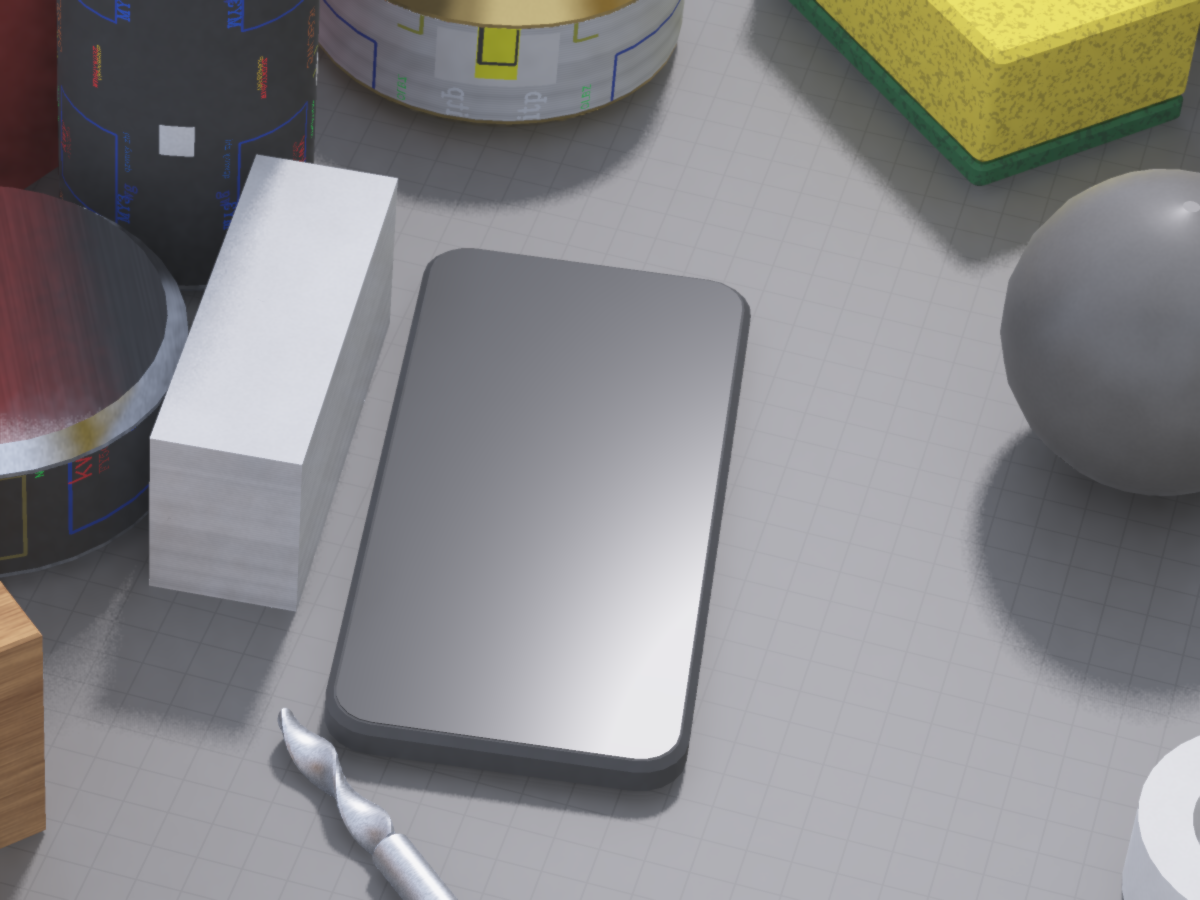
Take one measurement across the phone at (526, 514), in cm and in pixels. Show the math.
True span: about 6.9 cm
Endpoints: (372, 492), (718, 542)
Span in the image = sqrt((718 - 372)^2 + (542 - 492)^2) = 350 px
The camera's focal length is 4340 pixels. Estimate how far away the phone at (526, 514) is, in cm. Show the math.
Distance = focal length * true span / span in the image = 4340 * 6.9 / 350 = 85.6 cm
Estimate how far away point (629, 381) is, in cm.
88.0
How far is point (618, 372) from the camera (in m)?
0.882
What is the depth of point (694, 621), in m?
0.831
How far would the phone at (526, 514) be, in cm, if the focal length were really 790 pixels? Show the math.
Distance = focal length * true span / span in the image = 790 * 6.9 / 350 = 15.6 cm
